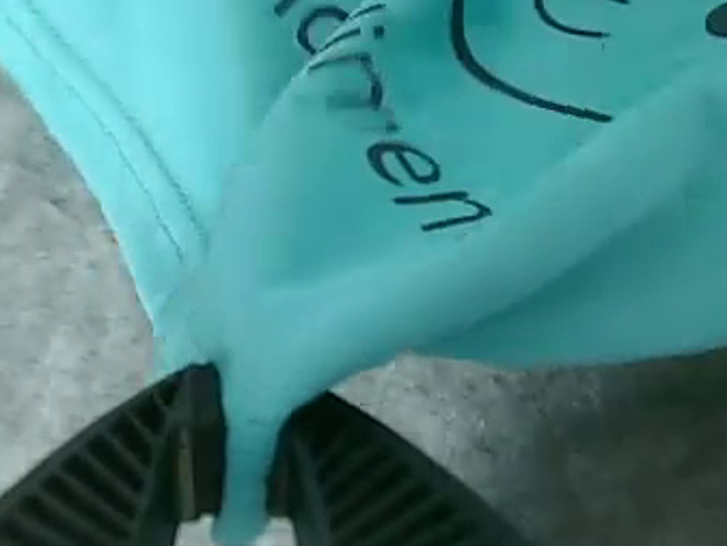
Question: I'd like to know the distance between the teal shirt @ (464, 42) and the spot at pixel (113, 173).
Answer: 0.080 meters

Question: Let me know the depth of the spot at pixel (14, 285).
Answer: 0.232 meters

Question: For the teal shirt @ (464, 42) and the spot at pixel (141, 525), which is farther from the camera?
Answer: the teal shirt @ (464, 42)

Question: How far does the camera sit from the spot at pixel (520, 417)?
Answer: 0.225 meters

Question: Depth reading at the spot at pixel (48, 525)?
Answer: 0.097 meters

